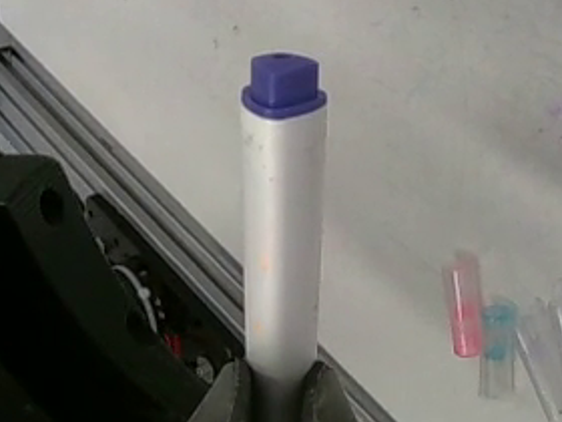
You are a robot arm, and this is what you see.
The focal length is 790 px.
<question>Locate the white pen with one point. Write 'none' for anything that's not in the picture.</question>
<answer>x=282, y=252</answer>
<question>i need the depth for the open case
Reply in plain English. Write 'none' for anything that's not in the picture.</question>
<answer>none</answer>
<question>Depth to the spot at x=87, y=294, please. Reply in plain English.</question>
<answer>I'd estimate 16.7 cm.</answer>
